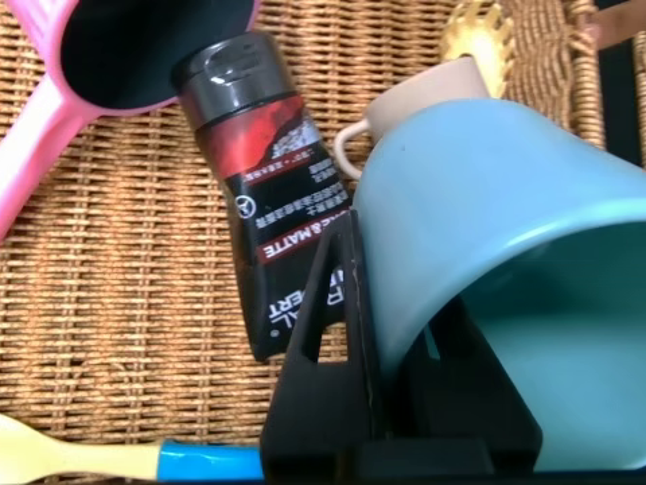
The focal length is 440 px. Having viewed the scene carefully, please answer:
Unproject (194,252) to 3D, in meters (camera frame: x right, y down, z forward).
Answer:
(-0.060, 0.005, 0.205)

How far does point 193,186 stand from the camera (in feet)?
0.68

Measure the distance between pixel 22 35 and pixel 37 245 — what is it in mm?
97

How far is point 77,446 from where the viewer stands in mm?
177

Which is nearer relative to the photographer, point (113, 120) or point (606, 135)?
point (113, 120)

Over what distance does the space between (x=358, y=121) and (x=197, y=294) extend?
11.9 centimetres

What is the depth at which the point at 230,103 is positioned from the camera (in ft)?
0.56

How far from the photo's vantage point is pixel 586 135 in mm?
182

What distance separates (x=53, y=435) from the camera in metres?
0.18

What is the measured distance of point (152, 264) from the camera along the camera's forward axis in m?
0.20

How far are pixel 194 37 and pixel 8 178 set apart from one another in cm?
9.7

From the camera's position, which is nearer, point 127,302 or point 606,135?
point 127,302

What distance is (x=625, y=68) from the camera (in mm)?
270

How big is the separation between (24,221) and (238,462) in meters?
0.14

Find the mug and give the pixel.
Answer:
(556, 282)

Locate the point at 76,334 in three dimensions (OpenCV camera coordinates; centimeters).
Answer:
(-10.7, 4.0, 19.0)

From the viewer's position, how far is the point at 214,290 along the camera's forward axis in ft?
0.67

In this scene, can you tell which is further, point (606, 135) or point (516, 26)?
point (606, 135)
